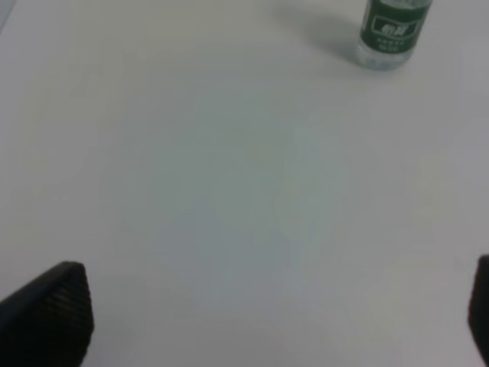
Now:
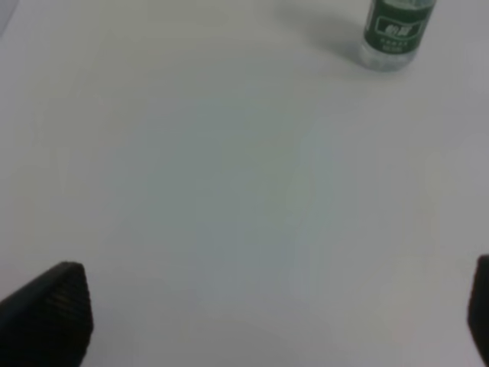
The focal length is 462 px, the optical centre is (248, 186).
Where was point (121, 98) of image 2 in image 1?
[119, 99]
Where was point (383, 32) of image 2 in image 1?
[380, 32]
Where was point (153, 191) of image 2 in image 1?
[152, 192]
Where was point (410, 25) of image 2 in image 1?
[406, 25]
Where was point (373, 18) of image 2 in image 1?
[369, 18]
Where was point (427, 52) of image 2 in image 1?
[423, 51]
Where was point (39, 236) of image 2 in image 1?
[38, 238]
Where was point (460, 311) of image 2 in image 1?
[458, 309]
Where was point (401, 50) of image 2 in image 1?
[398, 50]
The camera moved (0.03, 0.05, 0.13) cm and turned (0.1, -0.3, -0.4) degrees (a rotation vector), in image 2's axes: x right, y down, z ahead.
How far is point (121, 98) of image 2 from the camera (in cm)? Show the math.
Same point in image 1: (119, 99)
Lens distortion: small
With the camera's turn undone = (119, 99) rotated by (-0.1, 0.3, 0.4) degrees = (122, 99)
Disparity in x = 122 - 121 = 1 px, too small to triangulate
Estimated depth ≈ 45.4 cm
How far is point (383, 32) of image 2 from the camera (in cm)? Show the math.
Same point in image 1: (380, 32)
Lens distortion: small
With the camera's turn undone = (380, 32) rotated by (-0.1, 0.3, 0.4) degrees = (384, 34)
Disparity in y = 34 - 32 = 2 px, too small to triangulate
Estimated depth ≈ 42.0 cm
